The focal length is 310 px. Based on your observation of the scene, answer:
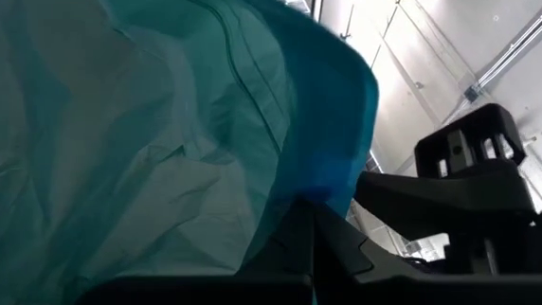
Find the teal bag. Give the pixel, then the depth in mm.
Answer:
[313,189], 121 mm

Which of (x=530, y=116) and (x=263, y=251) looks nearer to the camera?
(x=263, y=251)

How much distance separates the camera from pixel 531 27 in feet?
6.51

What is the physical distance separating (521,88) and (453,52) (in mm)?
692

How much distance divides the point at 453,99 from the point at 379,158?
1.70 meters

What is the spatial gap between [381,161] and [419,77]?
1.52 m

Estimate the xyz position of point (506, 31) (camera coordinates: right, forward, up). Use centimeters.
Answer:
(172.6, 217.7, 88.6)

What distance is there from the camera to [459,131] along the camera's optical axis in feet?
0.66

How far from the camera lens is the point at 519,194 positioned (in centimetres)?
13.4

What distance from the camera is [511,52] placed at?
7.111 feet

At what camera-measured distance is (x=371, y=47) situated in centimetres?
385.8

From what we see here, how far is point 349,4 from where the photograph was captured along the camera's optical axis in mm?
4009

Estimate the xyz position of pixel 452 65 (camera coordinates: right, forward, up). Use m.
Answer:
(1.663, 2.744, 0.795)

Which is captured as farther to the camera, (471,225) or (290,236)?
(471,225)

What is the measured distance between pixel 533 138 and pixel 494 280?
9.540 ft

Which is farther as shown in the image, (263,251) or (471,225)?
(471,225)

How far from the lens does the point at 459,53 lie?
263.1cm

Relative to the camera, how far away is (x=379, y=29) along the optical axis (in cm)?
362.8
